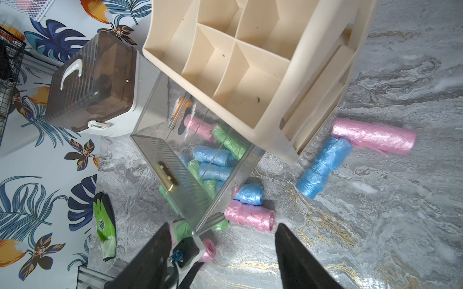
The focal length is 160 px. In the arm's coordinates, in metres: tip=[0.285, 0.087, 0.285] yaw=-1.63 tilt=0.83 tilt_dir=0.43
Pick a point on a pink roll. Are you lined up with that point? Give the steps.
Pink roll: pixel (380, 136)
Spot straight below the gripper: (287, 199)
Gap right in the picture ~ 0.153 m
Gap up in the picture ~ 0.097 m
Picture right, in the arm's axes = (cos(yaw), sin(yaw)) = (cos(-1.63), sin(-1.63)) = (-0.059, -0.998)
Picture up, in the arm's axes = (-sin(yaw), cos(yaw)) = (0.998, -0.059)
Move = gap right * picture right + gap up * picture up = 0.153 * (-0.059, -0.998) + 0.097 * (0.998, -0.059) = (0.088, -0.158) m
New position = tip + move = (0.285, 0.087) + (0.088, -0.158) = (0.373, -0.071) m
Distance to move = sqrt(0.088**2 + (-0.158)**2) = 0.181 m
Lined up (within 0.02 m)? 0.181 >= 0.02, so no
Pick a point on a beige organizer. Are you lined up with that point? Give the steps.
Beige organizer: pixel (261, 57)
Spot straight below the gripper: (287, 199)
Gap right in the picture ~ 0.022 m, ignoring height (the point only appears left of the landing spot because of the viewpoint)
Gap up in the picture ~ 0.118 m
Picture right, in the arm's axes = (cos(yaw), sin(yaw)) = (cos(-1.63), sin(-1.63)) = (-0.059, -0.998)
Picture up, in the arm's axes = (-sin(yaw), cos(yaw)) = (0.998, -0.059)
Move = gap right * picture right + gap up * picture up = 0.022 * (-0.059, -0.998) + 0.118 * (0.998, -0.059) = (0.116, -0.029) m
New position = tip + move = (0.285, 0.087) + (0.116, -0.029) = (0.401, 0.058) m
Distance to move = sqrt(0.116**2 + (-0.029)**2) = 0.120 m
Lined up (within 0.02 m)? 0.120 >= 0.02, so no
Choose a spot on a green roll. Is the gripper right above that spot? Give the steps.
Green roll: pixel (234, 143)
Spot straight below the gripper: (287, 199)
Gap right in the picture ~ -0.105 m
Gap up in the picture ~ 0.114 m
Picture right, in the arm's axes = (cos(yaw), sin(yaw)) = (cos(-1.63), sin(-1.63)) = (-0.059, -0.998)
Picture up, in the arm's axes = (-sin(yaw), cos(yaw)) = (0.998, -0.059)
Move = gap right * picture right + gap up * picture up = -0.105 * (-0.059, -0.998) + 0.114 * (0.998, -0.059) = (0.120, 0.098) m
New position = tip + move = (0.285, 0.087) + (0.120, 0.098) = (0.405, 0.185) m
Distance to move = sqrt(0.120**2 + 0.098**2) = 0.155 m
Lined up (within 0.02 m)? 0.155 >= 0.02, so no
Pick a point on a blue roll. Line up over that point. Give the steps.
Blue roll: pixel (249, 195)
Spot straight below the gripper: (287, 199)
Gap right in the picture ~ -0.070 m
Gap up in the picture ~ 0.008 m
Picture right, in the arm's axes = (cos(yaw), sin(yaw)) = (cos(-1.63), sin(-1.63)) = (-0.059, -0.998)
Picture up, in the arm's axes = (-sin(yaw), cos(yaw)) = (0.998, -0.059)
Move = gap right * picture right + gap up * picture up = -0.070 * (-0.059, -0.998) + 0.008 * (0.998, -0.059) = (0.012, 0.069) m
New position = tip + move = (0.285, 0.087) + (0.012, 0.069) = (0.297, 0.156) m
Distance to move = sqrt(0.012**2 + 0.069**2) = 0.070 m
Lined up before moving (within 0.02 m)? 0.070 >= 0.02, so no
